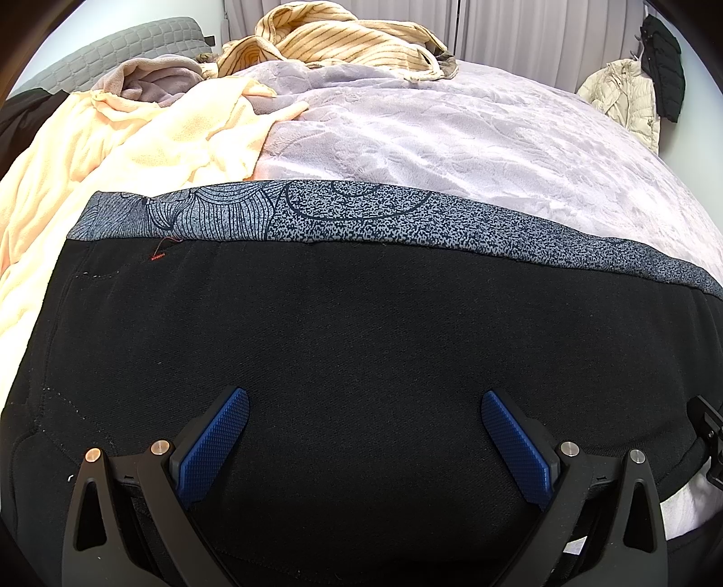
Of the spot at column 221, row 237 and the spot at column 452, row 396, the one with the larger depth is the spot at column 221, row 237.
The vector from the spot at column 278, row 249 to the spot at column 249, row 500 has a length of 10.9 cm.
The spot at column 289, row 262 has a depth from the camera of 12.4 cm.
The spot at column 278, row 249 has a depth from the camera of 12.8 cm.
